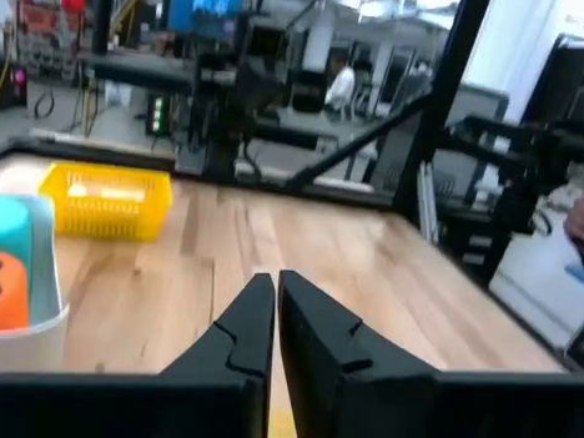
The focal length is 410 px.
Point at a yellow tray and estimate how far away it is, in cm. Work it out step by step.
Position in the image: (111, 200)
Edge pixels: (39, 194), (167, 208)
Size in pixels = √((167 - 39)² + (208 - 194)²) = 129 px
Actual size ≈ 14.6 cm
Distance = focal length × actual size / size in pixels = 410 × 14.6 / 129 = 46.4 cm
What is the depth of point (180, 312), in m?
0.381
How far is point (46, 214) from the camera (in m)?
0.361
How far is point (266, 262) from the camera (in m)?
0.503
